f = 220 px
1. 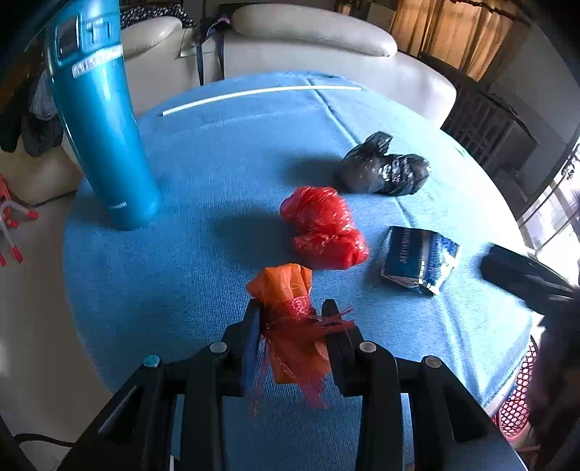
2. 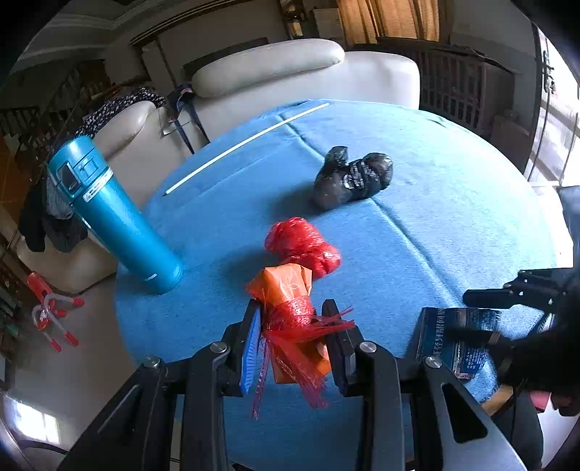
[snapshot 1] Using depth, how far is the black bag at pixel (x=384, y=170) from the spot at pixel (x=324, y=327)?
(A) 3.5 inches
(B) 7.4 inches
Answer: (B) 7.4 inches
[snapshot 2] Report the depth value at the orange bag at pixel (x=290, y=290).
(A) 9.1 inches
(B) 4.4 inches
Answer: (B) 4.4 inches
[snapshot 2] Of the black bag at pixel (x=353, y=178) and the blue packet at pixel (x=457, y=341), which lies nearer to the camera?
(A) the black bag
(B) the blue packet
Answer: (B) the blue packet
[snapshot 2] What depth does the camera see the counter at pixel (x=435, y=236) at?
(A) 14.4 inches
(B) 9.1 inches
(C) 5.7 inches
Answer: (B) 9.1 inches
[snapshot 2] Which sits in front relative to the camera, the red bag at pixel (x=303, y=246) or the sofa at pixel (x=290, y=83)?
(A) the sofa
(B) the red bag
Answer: (B) the red bag
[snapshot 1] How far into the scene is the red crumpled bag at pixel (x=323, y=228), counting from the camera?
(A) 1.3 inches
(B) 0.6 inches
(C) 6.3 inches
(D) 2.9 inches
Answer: (C) 6.3 inches
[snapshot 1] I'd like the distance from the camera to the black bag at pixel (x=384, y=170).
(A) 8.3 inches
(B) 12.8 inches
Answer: (A) 8.3 inches
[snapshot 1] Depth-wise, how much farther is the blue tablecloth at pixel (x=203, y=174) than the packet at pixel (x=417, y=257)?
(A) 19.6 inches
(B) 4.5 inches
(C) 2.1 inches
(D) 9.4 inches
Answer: (C) 2.1 inches
